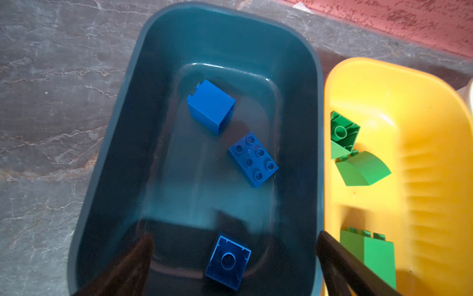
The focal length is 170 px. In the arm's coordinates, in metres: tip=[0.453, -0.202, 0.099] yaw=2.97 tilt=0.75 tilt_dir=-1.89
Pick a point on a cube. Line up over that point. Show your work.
Cube: at (211, 106)
Spot straight below the gripper: (222, 221)
Gap right in the image ~ -0.014 m
Gap up in the image ~ 0.105 m
Image right, in the arm's axes = (cos(yaw), sin(yaw)) = (cos(2.97), sin(2.97)) = (-0.985, 0.171)
Image up, in the arm's axes = (-sin(yaw), cos(yaw)) = (-0.171, -0.985)
Move = gap right * image right + gap up * image up = -0.014 * (-0.985, 0.171) + 0.105 * (-0.171, -0.985) = (-0.004, -0.106) m
Goal = tip + move = (0.453, -0.202) + (-0.004, -0.106) = (0.449, -0.308) m
Length of the move = sqrt((-0.004)**2 + (-0.106)**2) = 0.106 m
Lined up to begin with (within 0.02 m)? 0.106 >= 0.02, so no
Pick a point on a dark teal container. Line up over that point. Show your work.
Dark teal container: at (133, 76)
Spot straight below the gripper: (222, 221)
Gap right in the image ~ -0.076 m
Gap up in the image ~ 0.109 m
Image right, in the arm's axes = (cos(yaw), sin(yaw)) = (cos(2.97), sin(2.97)) = (-0.985, 0.171)
Image up, in the arm's axes = (-sin(yaw), cos(yaw)) = (-0.171, -0.985)
Move = gap right * image right + gap up * image up = -0.076 * (-0.985, 0.171) + 0.109 * (-0.171, -0.985) = (0.056, -0.120) m
Goal = tip + move = (0.453, -0.202) + (0.056, -0.120) = (0.509, -0.322) m
Length of the move = sqrt(0.056**2 + (-0.120)**2) = 0.132 m
Lined up to begin with (within 0.02 m)? 0.132 >= 0.02, so no
